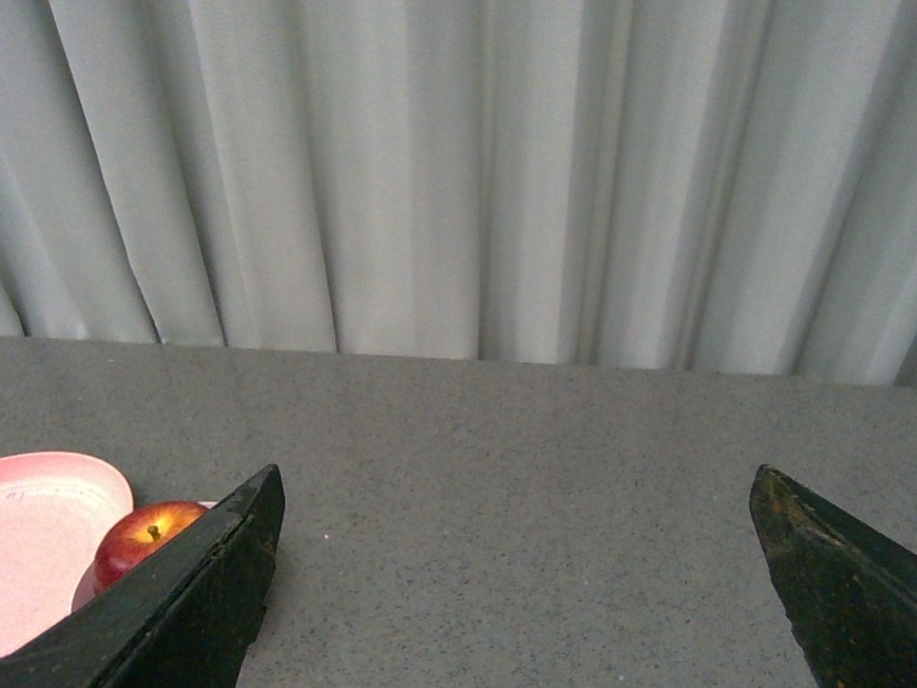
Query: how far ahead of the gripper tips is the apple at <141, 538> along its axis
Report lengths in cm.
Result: Something like 16.4 centimeters.
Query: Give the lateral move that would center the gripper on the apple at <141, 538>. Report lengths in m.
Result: Something like 0.202 meters to the left.
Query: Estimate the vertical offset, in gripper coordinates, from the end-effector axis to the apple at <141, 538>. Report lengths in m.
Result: Move the gripper 0.201 meters down.
